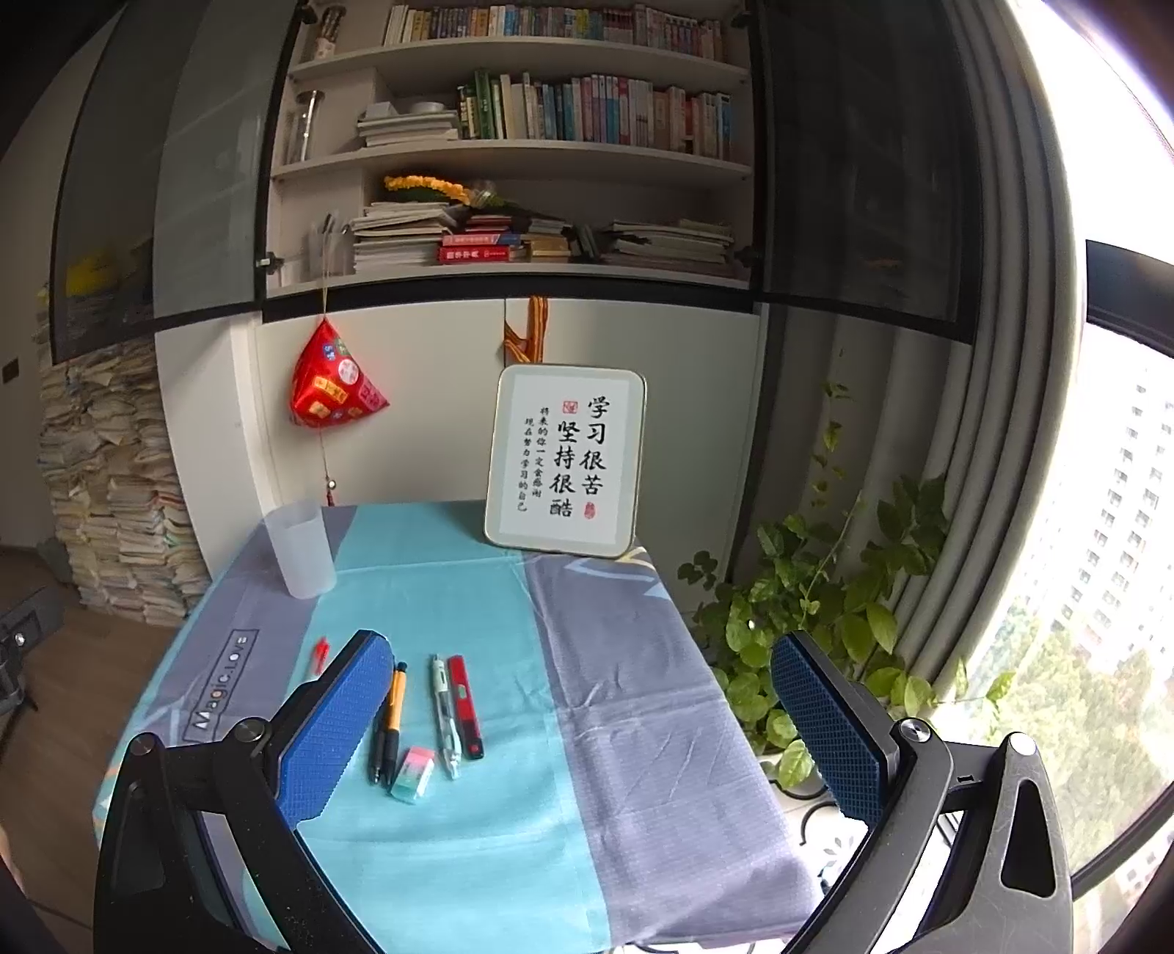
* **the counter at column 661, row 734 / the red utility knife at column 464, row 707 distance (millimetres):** 162
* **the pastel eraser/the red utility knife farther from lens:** red utility knife
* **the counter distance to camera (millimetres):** 328
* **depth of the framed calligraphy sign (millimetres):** 564
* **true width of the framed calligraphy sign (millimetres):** 192
